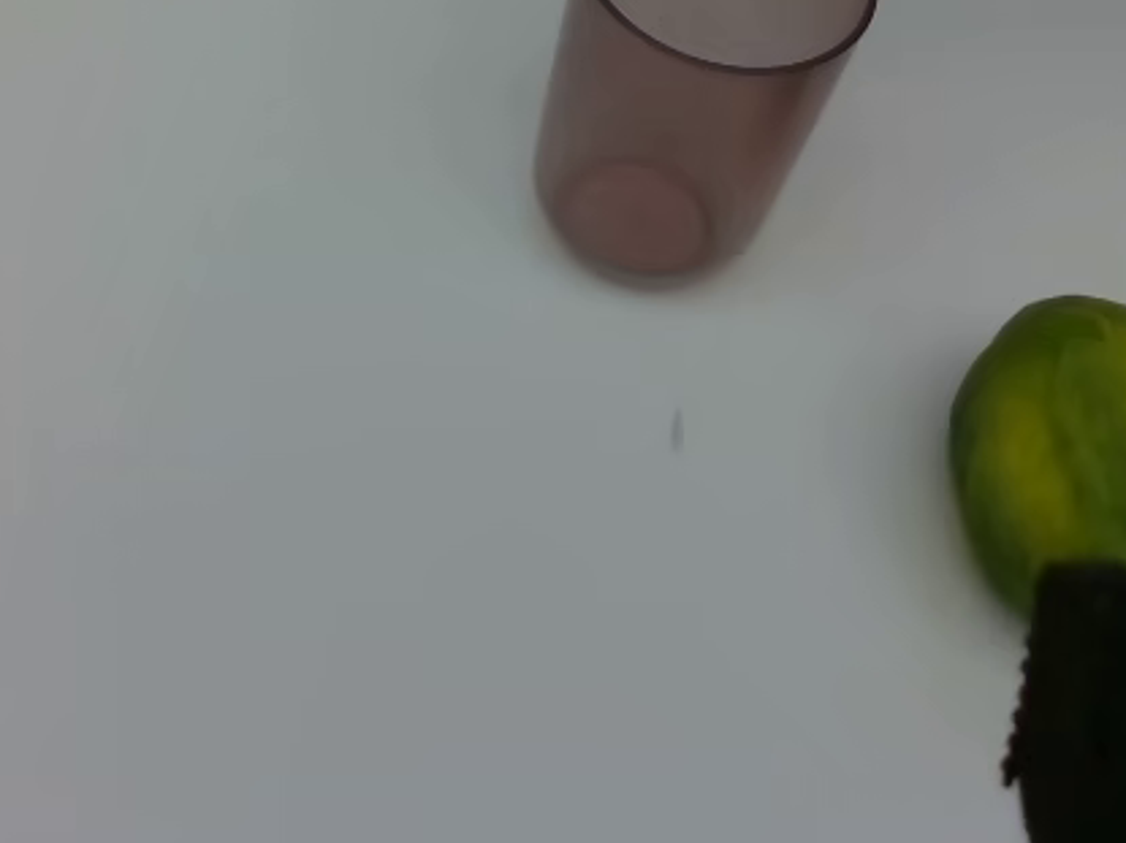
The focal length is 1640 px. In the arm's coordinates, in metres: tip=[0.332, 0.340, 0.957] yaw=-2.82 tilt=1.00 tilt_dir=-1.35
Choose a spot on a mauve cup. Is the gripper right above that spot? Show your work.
Mauve cup: pixel (695, 77)
Going straight down, the gripper lands: below the image
Error right in the image ≈ 0.078 m
Error up in the image ≈ 0.180 m
Image right, in the arm's axes = (cos(yaw), sin(yaw)) = (cos(-2.82), sin(-2.82)) = (-0.949, -0.316)
Image up, in the arm's axes = (-sin(yaw), cos(yaw)) = (0.316, -0.949)
Move = error right · image right + error up · image up = 0.078 · (-0.949, -0.316) + 0.180 · (0.316, -0.949) = (-0.017, -0.195) m
Target = tip + move = (0.332, 0.340) + (-0.017, -0.195) = (0.315, 0.145) m
Length of the move = √((-0.017)² + (-0.195)²) = 0.196 m
Lined up (within 0.02 m)? 0.196 ≥ 0.02, so no
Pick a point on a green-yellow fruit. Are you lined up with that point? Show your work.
Green-yellow fruit: pixel (1094, 443)
Going straight down, the gripper lands: below the image
Error right in the image ≈ 0.170 m
Error up in the image ≈ 0.116 m
Image right, in the arm's axes = (cos(yaw), sin(yaw)) = (cos(-2.82), sin(-2.82)) = (-0.949, -0.316)
Image up, in the arm's axes = (-sin(yaw), cos(yaw)) = (0.316, -0.949)
Move = error right · image right + error up · image up = 0.170 · (-0.949, -0.316) + 0.116 · (0.316, -0.949) = (-0.125, -0.164) m
Target = tip + move = (0.332, 0.340) + (-0.125, -0.164) = (0.207, 0.176) m
Length of the move = √((-0.125)² + (-0.164)²) = 0.206 m
Lined up (within 0.02 m)? 0.206 ≥ 0.02, so no
